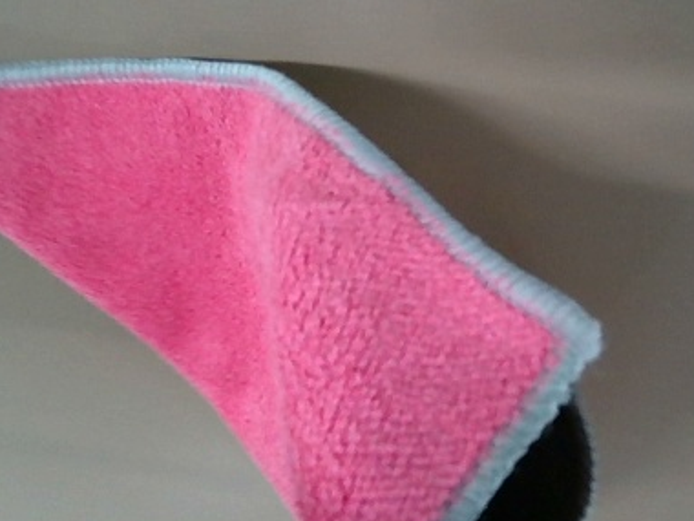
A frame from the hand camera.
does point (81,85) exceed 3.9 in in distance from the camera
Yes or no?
Yes.
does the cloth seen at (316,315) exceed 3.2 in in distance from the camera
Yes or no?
Yes.
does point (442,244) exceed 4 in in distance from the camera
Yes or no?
Yes.
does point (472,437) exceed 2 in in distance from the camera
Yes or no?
Yes.
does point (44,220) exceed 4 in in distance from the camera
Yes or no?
Yes.
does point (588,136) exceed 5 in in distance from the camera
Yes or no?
Yes.
